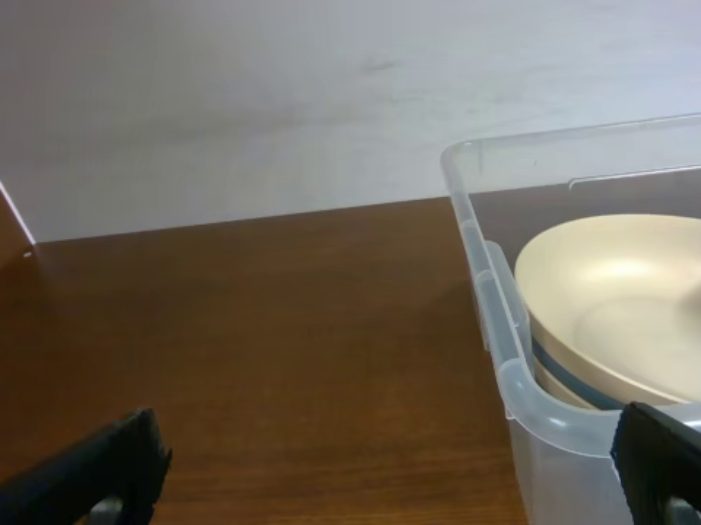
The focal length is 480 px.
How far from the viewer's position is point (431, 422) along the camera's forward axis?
0.303 metres

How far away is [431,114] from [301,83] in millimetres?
157

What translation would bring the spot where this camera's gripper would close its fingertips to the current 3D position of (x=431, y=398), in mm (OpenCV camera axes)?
(47, 59, 225)

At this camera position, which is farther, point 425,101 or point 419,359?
point 425,101

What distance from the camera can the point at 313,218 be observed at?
618 mm

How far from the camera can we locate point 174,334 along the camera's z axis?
0.444 meters

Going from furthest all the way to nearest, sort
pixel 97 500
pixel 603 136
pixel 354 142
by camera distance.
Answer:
pixel 354 142
pixel 603 136
pixel 97 500

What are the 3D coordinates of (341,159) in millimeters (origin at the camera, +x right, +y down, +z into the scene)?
(-11, -130, 602)

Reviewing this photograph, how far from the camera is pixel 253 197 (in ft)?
2.105

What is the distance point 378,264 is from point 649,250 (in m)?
0.248

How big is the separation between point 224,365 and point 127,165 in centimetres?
37.4

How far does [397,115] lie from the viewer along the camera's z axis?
566 millimetres

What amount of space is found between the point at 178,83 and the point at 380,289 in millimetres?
358

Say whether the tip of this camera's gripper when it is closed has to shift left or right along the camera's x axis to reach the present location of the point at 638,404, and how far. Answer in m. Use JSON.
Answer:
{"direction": "right", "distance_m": 0.047}

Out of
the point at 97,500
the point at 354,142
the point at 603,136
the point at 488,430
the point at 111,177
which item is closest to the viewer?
the point at 97,500

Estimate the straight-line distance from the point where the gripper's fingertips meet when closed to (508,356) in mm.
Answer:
78

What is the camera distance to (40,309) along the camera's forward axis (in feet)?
1.748

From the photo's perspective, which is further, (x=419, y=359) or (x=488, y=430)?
(x=419, y=359)

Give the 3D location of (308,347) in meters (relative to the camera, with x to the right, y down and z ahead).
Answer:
(-0.033, 0.070, 0.393)

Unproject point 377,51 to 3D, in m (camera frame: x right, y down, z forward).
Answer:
(0.031, -0.239, 0.535)

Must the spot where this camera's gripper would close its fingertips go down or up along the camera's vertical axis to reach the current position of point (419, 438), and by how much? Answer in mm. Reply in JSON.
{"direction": "down", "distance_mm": 76}

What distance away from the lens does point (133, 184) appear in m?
0.653

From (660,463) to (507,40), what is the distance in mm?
533

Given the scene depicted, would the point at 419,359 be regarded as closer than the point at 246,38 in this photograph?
Yes

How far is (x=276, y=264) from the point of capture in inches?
20.77

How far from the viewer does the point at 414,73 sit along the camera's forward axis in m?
0.541

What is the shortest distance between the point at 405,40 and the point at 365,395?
39.6cm
